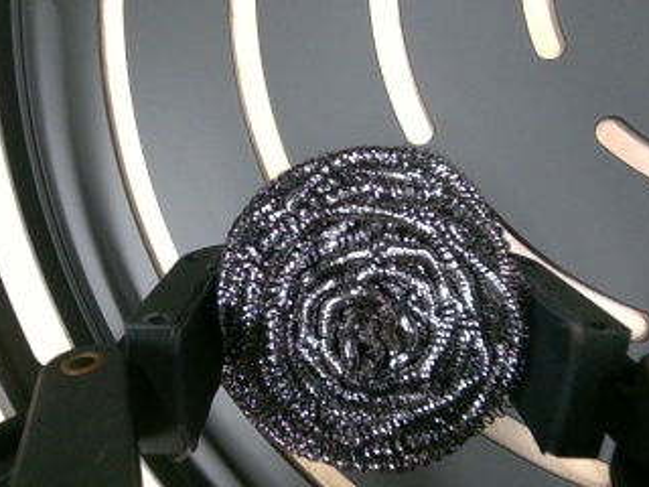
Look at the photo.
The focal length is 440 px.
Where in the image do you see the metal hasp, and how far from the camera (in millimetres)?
I can't tell, because I don't see any metal hasp.
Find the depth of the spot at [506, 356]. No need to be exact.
69 mm
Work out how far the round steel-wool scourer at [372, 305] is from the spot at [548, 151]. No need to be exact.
85 mm
